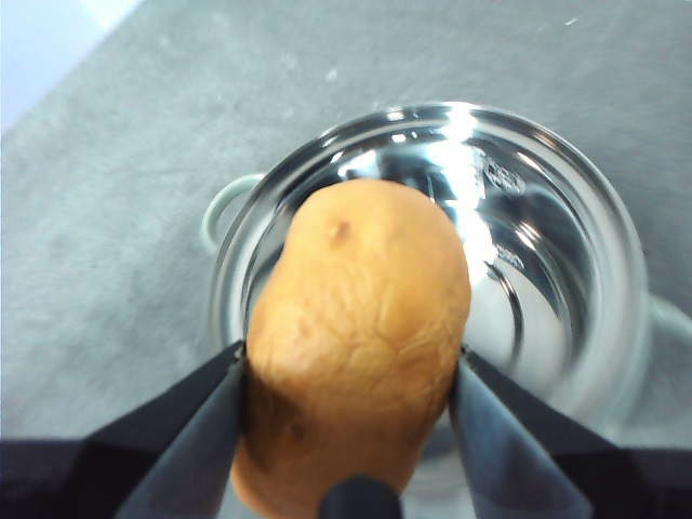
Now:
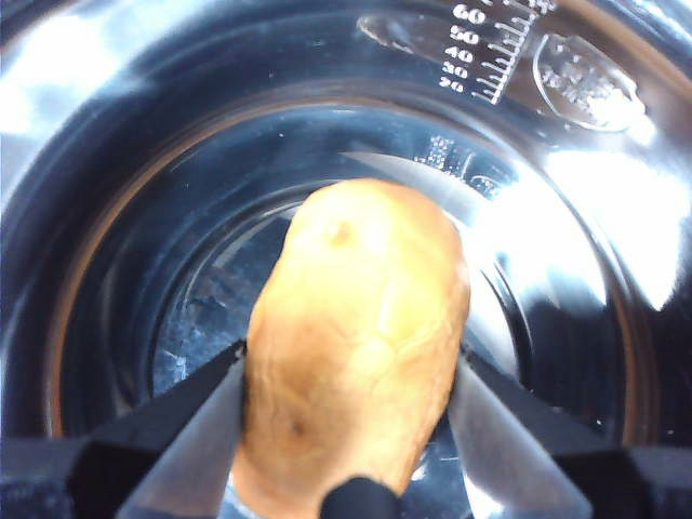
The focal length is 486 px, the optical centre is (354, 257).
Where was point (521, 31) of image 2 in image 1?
[475, 165]
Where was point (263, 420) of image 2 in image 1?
moved
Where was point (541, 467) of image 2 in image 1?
on the gripper
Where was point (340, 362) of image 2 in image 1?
moved
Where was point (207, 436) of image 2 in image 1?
on the gripper
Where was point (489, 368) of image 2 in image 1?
on the gripper
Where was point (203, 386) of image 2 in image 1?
on the gripper
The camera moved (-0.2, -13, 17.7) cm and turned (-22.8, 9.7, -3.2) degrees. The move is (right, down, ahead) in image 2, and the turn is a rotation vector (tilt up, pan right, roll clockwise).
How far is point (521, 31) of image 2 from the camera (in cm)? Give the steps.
In image 1: (475, 165)
Lens distortion: small
Corrected for the turn = (475, 165) rotated by (22.8, -9.7, 3.2) degrees = (414, -52)
Disparity in x = 414 - 521 = -107 px
Pixels from centre = 414 - 354 = 60 px
Depth = (focal length * move right - pixels from centre * move ahead) / disparity = (486 * (-0.2) - 60 * 17.7) / (-107) = (-97.2 - 1062) / (-107) = -1159.2 / (-107) = 10.8 cm
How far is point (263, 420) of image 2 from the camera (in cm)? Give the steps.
In image 1: it moved, so can't triangulate
Depth by eye ~ 10.7 cm
